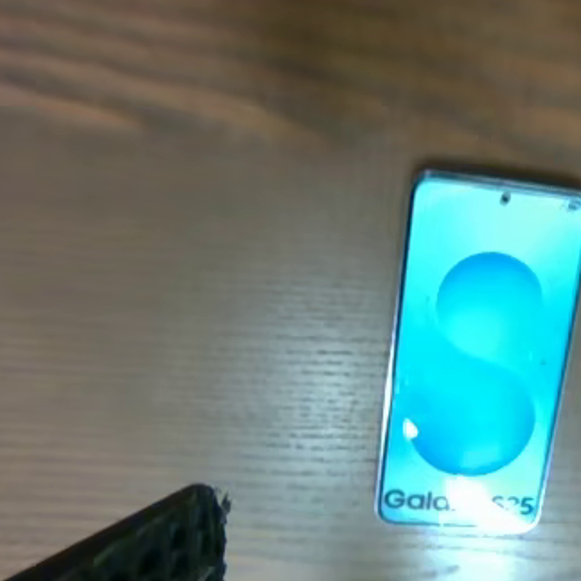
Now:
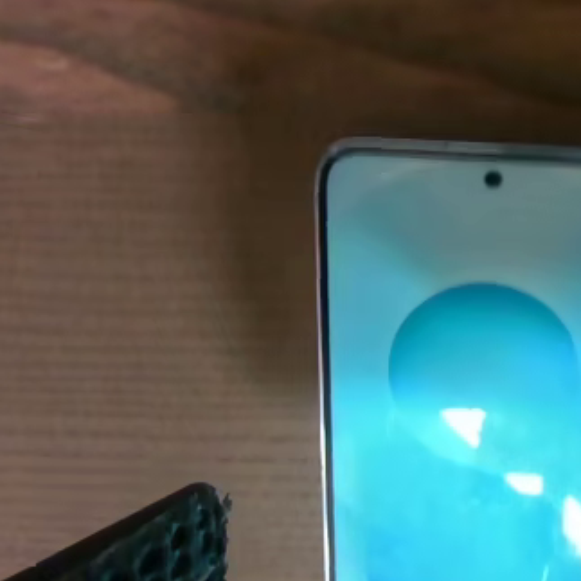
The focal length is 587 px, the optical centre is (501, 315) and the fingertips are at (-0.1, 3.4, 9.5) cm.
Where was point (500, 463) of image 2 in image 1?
[493, 356]
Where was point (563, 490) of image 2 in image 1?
[526, 371]
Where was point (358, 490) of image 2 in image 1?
[412, 372]
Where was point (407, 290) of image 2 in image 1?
[453, 254]
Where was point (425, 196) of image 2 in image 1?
[469, 204]
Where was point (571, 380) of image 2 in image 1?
[535, 308]
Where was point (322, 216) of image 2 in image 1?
[410, 210]
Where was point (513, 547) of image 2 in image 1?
[495, 406]
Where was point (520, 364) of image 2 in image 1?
[509, 298]
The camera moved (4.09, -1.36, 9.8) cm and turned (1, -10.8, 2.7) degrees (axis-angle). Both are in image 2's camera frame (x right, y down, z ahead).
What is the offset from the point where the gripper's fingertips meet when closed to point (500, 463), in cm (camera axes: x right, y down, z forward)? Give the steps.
In image 1: (493, 356)
Lens distortion: small
Corrected for the turn = (493, 356) rotated by (-1, 10.8, -2.7) degrees = (607, 365)
Shift in x = 607 - 500 = 107 px
Pixels from centre = 607 - 501 = 106 px
Depth = (focal length * move right - pixels from centre * move ahead) / shift = (587 * 4.09 - 106 * 9.8) / 107 = (2400.83 - 1038.8) / 107 = 1362.03 / 107 = 12.7 cm
Right of the camera = (x - centre x) * depth / focal length = (500 - 501) * 12.7 / 587 = 0.0 cm
Down from the camera = (y - centre y) * depth / focal length = (463 - 315) * 12.7 / 587 = 3.2 cm
From the fingertips = (right, down, depth) - fingertips = (0.0, 3.2, 12.7) - (-0.1, 3.4, 9.5) = (0.1, -0.2, 3.2) cm
Is that point where the fingertips would close? no
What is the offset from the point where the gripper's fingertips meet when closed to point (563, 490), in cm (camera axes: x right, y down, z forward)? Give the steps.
In image 1: (526, 371)
Lens distortion: small
Corrected for the turn = (526, 371) rotated by (-1, 10.8, -2.7) degrees = (642, 379)
Shift in y = 379 - 490 = -111 px
Pixels from centre = 379 - 315 = 64 px
Depth = (focal length * move down - pixels from centre * move ahead) / shift = (587 * (-1.36) - 64 * 9.8) / (-111) = (-798.32 - 627.2) / (-111) = -1425.52 / (-111) = 12.8 cm
Right of the camera = (x - centre x) * depth / focal length = (563 - 501) * 12.8 / 587 = 1.4 cm
Down from the camera = (y - centre y) * depth / focal length = (490 - 315) * 12.8 / 587 = 3.8 cm
From the fingertips = (right, down, depth) - fingertips = (1.4, 3.8, 12.8) - (-0.1, 3.4, 9.5) = (1.5, 0.4, 3.3) cm
Is that point where the fingertips would close? no
